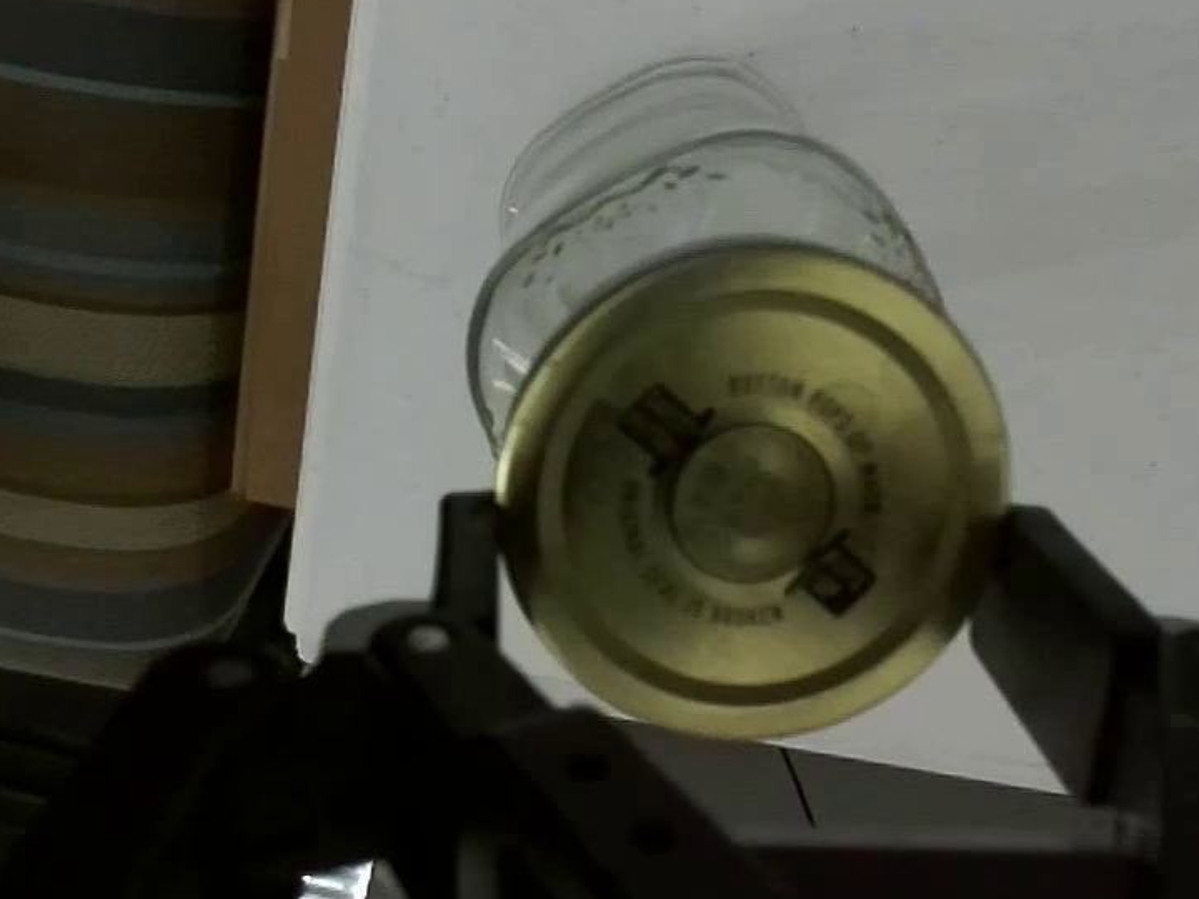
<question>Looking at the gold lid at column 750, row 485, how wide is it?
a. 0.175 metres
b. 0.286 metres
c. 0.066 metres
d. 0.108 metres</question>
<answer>c</answer>
